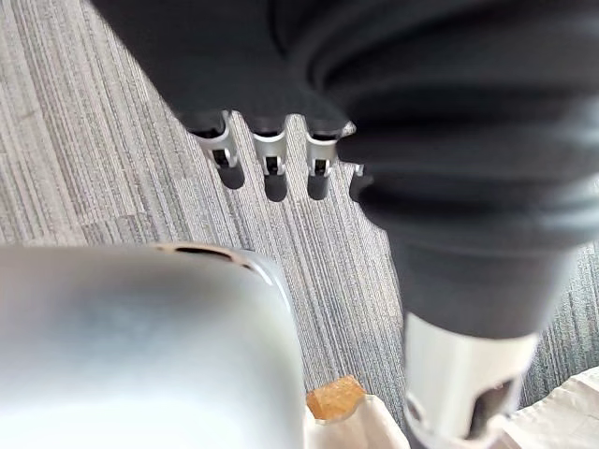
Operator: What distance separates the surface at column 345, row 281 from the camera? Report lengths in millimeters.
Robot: Looks like 676 millimeters.
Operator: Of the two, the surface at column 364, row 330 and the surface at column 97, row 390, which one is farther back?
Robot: The surface at column 364, row 330 is further away.
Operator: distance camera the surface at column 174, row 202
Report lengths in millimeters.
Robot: 505 millimeters.
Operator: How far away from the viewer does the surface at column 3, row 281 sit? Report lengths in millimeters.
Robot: It's 78 millimeters away.
